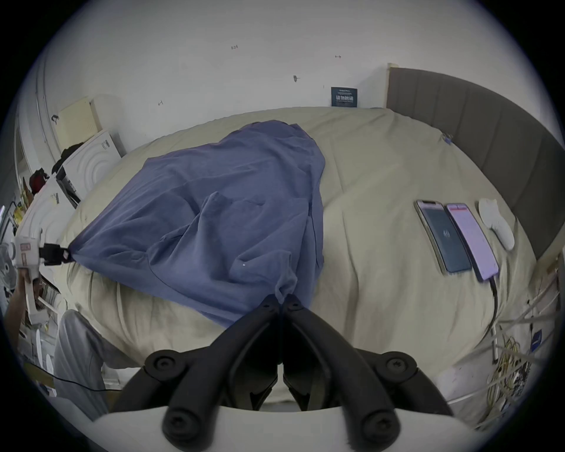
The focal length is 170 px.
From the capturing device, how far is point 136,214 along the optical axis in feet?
0.702

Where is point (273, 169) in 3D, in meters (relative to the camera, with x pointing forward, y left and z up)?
(0.290, 0.017, 0.102)

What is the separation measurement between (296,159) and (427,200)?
0.873ft

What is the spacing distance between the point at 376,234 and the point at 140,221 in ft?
1.176

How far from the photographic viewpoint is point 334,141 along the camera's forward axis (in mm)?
389

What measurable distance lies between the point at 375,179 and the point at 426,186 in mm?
122

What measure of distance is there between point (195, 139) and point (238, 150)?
0.411m

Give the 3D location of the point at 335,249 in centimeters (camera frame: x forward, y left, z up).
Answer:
(20.0, -6.5, -2.9)

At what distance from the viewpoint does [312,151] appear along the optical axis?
1.081 feet

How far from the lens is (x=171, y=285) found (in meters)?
0.161

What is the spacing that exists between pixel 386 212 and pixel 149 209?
1.283 ft

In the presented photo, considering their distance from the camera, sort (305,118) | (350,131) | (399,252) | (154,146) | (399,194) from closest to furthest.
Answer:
(399,252), (399,194), (350,131), (305,118), (154,146)

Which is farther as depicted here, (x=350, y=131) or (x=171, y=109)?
(x=171, y=109)

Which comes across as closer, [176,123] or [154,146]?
[154,146]

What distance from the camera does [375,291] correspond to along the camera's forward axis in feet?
0.518

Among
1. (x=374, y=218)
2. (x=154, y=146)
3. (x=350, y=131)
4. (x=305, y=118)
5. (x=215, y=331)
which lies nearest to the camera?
(x=215, y=331)

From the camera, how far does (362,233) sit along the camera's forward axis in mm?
209

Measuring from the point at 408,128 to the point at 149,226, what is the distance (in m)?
0.802

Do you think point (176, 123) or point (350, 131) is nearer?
point (350, 131)

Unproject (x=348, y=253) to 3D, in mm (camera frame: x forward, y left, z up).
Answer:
(193, -81, -34)

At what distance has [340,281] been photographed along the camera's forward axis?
0.569 ft

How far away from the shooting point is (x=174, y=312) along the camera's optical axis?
166mm

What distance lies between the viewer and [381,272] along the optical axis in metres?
0.170
